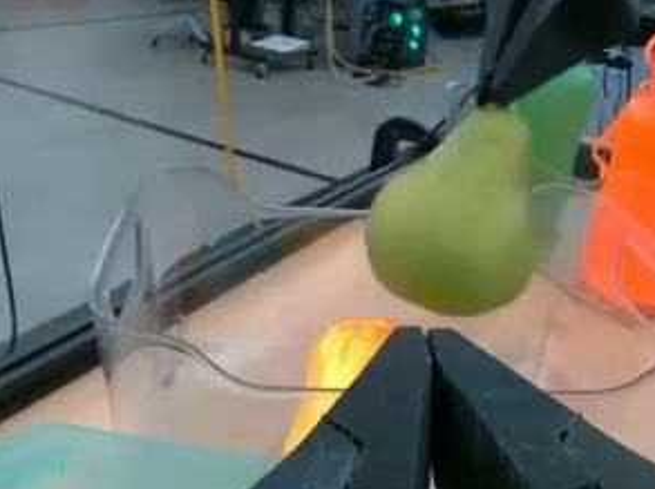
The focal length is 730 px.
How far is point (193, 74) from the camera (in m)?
4.087
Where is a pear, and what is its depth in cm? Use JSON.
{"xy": [450, 237], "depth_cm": 29.4}
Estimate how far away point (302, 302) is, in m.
0.474
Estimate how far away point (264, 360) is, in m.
0.410
